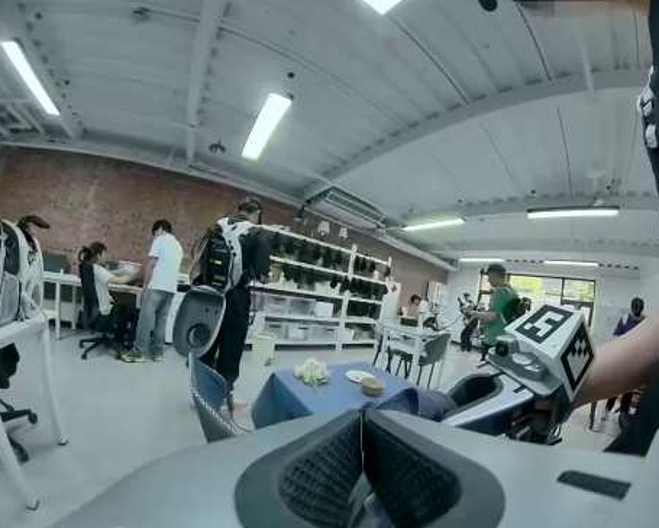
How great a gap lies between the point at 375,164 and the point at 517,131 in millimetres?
1861

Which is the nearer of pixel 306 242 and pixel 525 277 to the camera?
pixel 306 242

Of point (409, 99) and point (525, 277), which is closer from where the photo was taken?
point (409, 99)

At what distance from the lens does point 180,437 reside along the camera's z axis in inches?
43.20

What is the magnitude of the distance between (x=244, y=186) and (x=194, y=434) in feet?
12.043

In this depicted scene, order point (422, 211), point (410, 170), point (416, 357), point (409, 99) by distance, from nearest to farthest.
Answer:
point (409, 99)
point (416, 357)
point (410, 170)
point (422, 211)

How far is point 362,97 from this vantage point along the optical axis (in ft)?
6.577

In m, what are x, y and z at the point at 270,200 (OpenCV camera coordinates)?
(-1.115, -1.190, 4.140)

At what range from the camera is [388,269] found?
467.6 cm

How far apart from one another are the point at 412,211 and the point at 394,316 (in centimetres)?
243.0

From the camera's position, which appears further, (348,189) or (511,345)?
(348,189)

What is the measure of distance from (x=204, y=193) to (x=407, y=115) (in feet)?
10.663

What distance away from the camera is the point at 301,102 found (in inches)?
86.74

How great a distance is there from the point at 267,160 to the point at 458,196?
3140 mm

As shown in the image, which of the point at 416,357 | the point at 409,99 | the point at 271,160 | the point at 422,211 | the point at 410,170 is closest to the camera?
the point at 409,99

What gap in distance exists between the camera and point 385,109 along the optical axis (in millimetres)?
2081

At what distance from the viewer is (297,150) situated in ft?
10.197

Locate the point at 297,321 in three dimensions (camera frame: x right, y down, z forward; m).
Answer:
(-0.573, 0.989, 3.760)

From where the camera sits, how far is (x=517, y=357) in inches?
6.56

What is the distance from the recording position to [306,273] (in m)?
3.826

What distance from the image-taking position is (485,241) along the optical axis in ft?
15.316

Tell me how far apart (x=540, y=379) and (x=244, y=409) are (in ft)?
6.896

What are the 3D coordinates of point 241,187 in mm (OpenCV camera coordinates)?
(-1553, -1352, 3800)
